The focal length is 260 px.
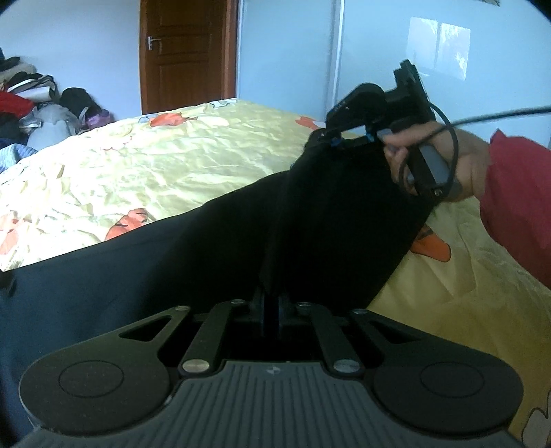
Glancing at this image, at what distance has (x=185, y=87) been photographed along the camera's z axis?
2.009m

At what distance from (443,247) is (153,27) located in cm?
248.7

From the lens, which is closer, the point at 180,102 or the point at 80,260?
the point at 80,260

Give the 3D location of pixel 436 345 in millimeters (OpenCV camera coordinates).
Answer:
(50, 35, 61)

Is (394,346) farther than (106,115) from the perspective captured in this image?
No

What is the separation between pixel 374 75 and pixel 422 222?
649 millimetres

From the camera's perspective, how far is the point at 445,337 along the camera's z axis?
0.447 ft

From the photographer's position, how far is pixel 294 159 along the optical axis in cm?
34.3

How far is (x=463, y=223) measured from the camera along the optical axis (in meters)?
0.245

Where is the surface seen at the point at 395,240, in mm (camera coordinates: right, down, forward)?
(108, 8, 209)

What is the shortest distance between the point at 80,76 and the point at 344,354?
8.124 ft

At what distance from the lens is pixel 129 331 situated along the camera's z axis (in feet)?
0.237

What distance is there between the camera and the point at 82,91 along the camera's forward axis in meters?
1.429

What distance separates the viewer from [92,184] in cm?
27.7

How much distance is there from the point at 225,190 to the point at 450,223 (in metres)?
0.258

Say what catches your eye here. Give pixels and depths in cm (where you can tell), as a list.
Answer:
- bed (155, 165): 31.7 cm
- black pants (309, 227)
- brown door (186, 54): 182.8 cm

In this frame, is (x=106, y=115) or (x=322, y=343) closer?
(x=322, y=343)

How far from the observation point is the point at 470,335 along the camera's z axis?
0.441ft
